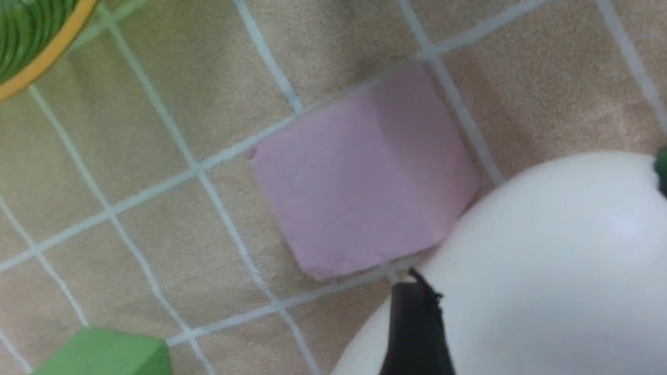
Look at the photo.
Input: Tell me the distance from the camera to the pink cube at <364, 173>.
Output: 145 mm
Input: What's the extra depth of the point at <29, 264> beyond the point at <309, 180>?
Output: 113 mm
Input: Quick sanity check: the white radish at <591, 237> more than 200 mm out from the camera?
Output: Nope
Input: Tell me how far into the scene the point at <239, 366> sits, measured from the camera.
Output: 236 mm
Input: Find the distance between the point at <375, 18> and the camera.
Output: 168 mm
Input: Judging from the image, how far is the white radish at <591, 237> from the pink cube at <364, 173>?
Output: 46 mm
